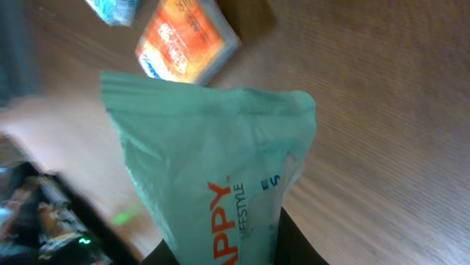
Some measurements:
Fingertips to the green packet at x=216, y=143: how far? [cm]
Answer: 3.9 centimetres.
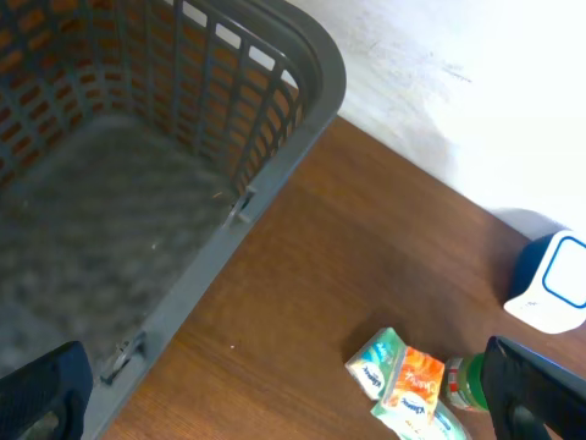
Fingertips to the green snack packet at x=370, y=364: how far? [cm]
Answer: 41.4 centimetres.
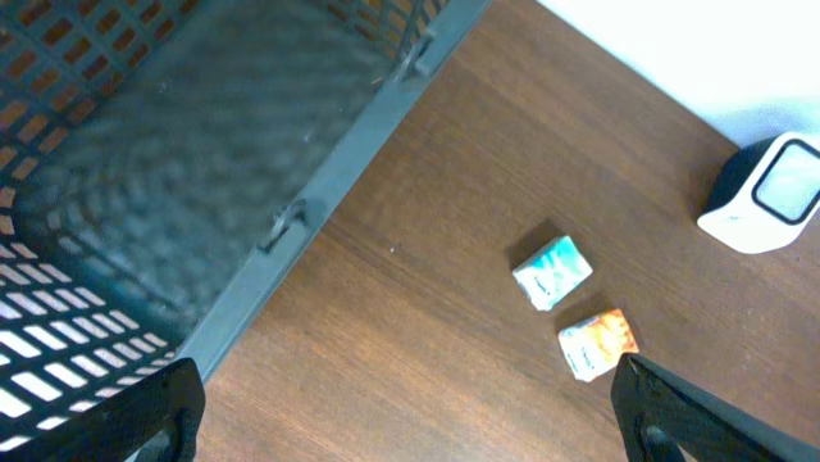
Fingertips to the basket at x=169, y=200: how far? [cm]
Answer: 39.6 centimetres.
